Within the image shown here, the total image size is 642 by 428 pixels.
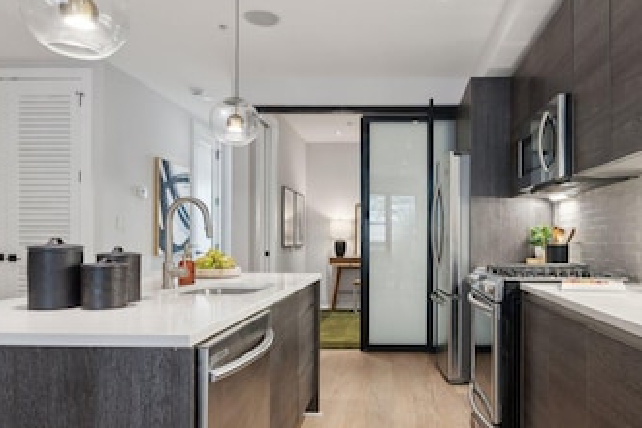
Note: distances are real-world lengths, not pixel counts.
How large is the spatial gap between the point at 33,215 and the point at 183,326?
4.19 m

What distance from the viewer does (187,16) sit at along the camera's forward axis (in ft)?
12.5

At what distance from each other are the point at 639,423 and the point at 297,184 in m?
6.69

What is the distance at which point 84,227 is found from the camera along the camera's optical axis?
488cm

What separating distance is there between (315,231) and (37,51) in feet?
14.7

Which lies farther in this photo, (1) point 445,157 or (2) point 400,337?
(2) point 400,337

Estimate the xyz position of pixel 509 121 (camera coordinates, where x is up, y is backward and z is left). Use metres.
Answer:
(0.72, -4.08, -1.50)

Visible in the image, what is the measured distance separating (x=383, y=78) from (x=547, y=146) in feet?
7.84

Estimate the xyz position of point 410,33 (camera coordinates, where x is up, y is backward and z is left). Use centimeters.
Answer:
(129, -387, -67)

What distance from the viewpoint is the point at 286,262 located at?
721 centimetres

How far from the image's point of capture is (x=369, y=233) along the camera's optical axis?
516 cm

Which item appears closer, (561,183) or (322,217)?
(561,183)

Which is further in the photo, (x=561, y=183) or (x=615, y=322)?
(x=561, y=183)

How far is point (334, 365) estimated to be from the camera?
4.63 meters

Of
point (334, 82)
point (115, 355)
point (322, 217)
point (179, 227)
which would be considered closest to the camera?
point (115, 355)

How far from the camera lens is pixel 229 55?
4.57 m

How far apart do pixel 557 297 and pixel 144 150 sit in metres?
4.68

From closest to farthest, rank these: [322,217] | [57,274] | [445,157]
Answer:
[57,274], [445,157], [322,217]

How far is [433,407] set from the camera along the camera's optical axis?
11.0 feet

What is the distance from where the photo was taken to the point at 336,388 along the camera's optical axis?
389 cm

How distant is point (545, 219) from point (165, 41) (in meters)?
3.26

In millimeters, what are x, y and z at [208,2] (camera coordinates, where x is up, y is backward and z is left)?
(1332, -3557, 683)

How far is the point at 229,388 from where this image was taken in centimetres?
147
